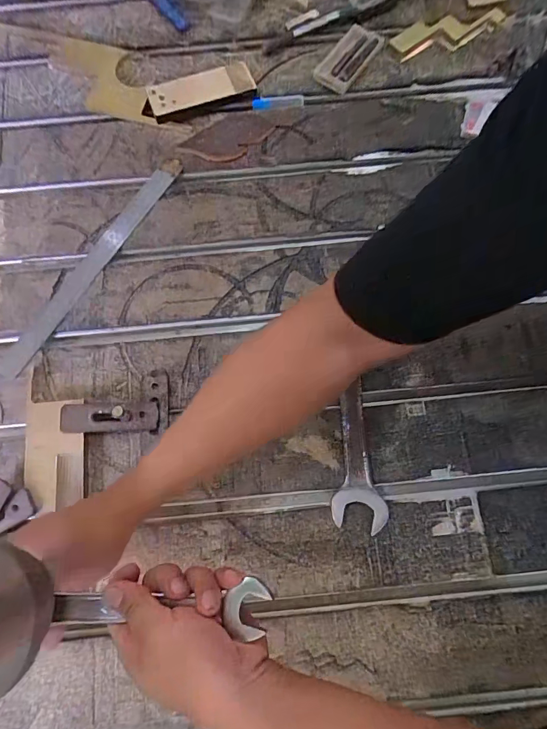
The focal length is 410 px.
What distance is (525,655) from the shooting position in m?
0.36

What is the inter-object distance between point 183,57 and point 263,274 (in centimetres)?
33.8

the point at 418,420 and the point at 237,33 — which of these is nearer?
the point at 418,420

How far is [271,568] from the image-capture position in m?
0.39

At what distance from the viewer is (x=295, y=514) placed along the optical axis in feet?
1.33

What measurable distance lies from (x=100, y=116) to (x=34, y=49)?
13.8cm

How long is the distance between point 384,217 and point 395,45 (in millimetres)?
248

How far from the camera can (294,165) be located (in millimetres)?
537

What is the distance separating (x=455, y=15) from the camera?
585mm

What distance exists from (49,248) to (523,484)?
595 millimetres

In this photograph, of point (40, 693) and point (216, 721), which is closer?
point (216, 721)

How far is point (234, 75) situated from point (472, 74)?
311 mm

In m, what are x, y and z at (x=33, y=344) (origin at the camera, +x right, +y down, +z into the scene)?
(-0.272, -0.019, 0.463)

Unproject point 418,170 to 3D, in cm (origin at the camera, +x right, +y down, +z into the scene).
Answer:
(17.7, -23.2, 52.1)

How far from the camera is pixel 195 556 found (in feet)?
1.28

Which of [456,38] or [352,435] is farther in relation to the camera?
[456,38]

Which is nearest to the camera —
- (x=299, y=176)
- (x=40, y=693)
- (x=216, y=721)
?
(x=216, y=721)

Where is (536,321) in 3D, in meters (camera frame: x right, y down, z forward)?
(0.284, -0.044, 0.445)

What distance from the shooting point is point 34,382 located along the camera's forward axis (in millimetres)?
446

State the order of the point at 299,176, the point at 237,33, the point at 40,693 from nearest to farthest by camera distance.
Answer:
the point at 40,693
the point at 299,176
the point at 237,33

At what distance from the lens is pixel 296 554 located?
0.39 metres

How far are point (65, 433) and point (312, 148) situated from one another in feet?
1.48

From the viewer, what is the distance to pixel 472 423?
1.419 feet
